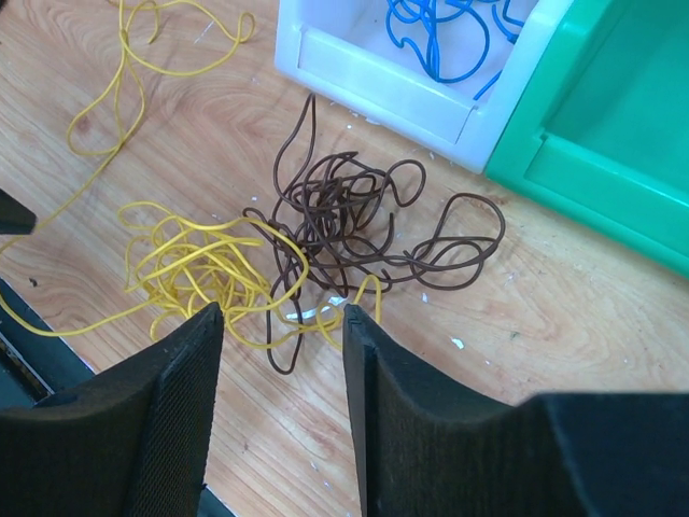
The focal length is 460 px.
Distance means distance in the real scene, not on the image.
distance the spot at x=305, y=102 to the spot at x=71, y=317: 19.3 centimeters
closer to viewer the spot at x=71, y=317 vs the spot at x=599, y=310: The spot at x=599, y=310
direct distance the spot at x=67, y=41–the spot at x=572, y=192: 34.1 centimeters
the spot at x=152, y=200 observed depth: 27.5 centimeters
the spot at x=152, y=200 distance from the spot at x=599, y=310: 24.6 centimeters
